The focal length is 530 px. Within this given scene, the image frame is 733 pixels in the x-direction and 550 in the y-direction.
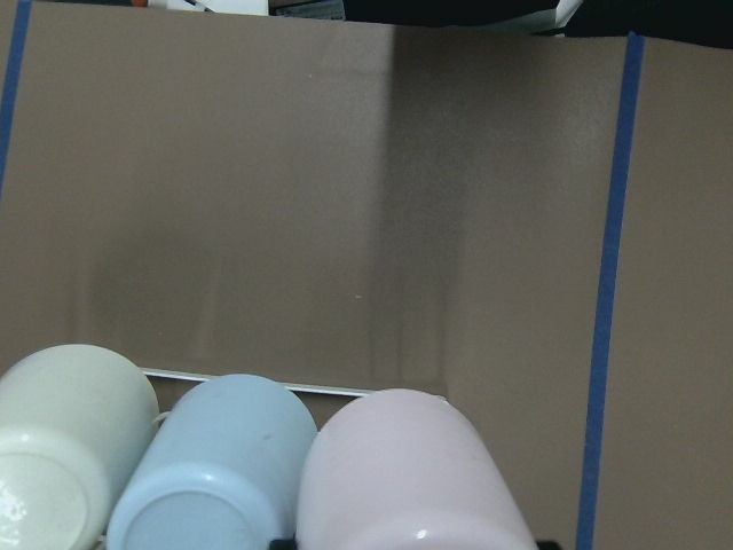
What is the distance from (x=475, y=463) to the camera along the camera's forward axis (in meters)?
0.155

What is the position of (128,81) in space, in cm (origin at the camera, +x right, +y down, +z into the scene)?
(-15.8, -12.7, 35.0)

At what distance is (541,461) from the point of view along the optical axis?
0.322 m

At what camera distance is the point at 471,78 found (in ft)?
1.106

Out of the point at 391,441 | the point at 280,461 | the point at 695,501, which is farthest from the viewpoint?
the point at 695,501

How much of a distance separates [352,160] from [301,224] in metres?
0.052

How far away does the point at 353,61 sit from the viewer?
34.2 centimetres

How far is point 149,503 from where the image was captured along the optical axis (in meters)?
0.173

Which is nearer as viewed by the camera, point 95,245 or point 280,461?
point 280,461

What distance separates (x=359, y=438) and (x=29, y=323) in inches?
11.07

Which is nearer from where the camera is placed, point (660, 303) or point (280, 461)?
point (280, 461)

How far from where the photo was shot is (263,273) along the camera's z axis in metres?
0.338

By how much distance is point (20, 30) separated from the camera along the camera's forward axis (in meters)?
0.356

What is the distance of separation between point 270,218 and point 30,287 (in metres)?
0.165

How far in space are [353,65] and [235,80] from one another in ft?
0.255

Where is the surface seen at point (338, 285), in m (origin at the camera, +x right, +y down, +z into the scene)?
(-0.019, 0.008, 0.335)

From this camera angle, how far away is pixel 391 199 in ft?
1.101

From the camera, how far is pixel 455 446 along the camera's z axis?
0.160 metres

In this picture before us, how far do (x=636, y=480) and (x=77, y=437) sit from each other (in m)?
0.302

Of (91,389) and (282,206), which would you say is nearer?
(91,389)

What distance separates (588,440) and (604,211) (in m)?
0.140

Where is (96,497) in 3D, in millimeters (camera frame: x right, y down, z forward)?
(-94, 78, 184)

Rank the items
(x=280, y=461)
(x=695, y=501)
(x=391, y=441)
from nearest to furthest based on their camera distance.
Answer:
(x=391, y=441)
(x=280, y=461)
(x=695, y=501)
